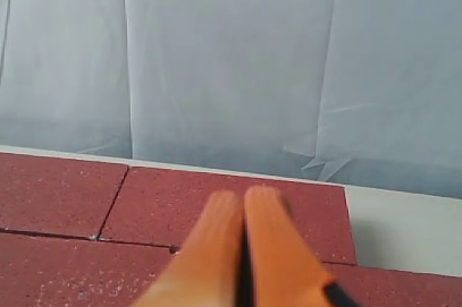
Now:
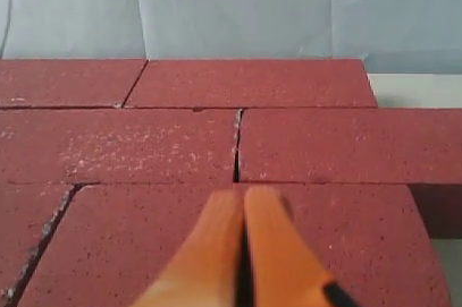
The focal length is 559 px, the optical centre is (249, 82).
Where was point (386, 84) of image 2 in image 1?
[364, 205]
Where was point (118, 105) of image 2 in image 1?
[93, 237]
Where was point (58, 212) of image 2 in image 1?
out of view
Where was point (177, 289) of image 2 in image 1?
on the gripper
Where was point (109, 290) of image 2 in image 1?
out of view
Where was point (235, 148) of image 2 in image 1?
out of view
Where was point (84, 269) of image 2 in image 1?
out of view
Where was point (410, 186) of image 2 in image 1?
out of view
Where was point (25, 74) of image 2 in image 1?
[1, 176]
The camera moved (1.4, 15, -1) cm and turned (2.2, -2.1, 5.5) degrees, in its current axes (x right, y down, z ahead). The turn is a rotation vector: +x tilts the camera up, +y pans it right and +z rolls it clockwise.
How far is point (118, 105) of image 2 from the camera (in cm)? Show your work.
In image 1: (93, 237)
Lens distortion: small
Without the rotation = (93, 237) rotated by (-2.2, 2.1, -5.5) degrees = (130, 272)
Disparity in y = 272 - 105 = 167 px
Pixels from centre = 272 - 82 = 190 px
Depth = (focal length × move down - pixels from centre × move ahead) / disparity = (559 × 15 - 190 × (-1)) / 167 = (8385 - (-190)) / 167 = 8575 / 167 = 51.3 cm
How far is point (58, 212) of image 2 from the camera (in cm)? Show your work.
In image 1: out of view, so can't triangulate
Depth by eye ≈ 38.0 cm
